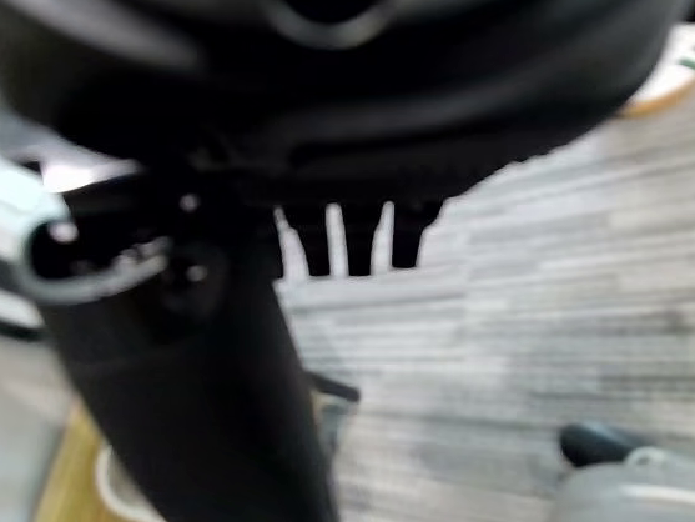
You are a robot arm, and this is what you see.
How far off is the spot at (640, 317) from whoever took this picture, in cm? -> 50.7
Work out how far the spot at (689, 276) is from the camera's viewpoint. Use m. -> 0.494
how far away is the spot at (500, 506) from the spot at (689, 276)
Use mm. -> 403
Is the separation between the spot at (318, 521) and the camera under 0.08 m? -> no
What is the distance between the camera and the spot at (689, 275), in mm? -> 495
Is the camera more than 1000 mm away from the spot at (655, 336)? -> no
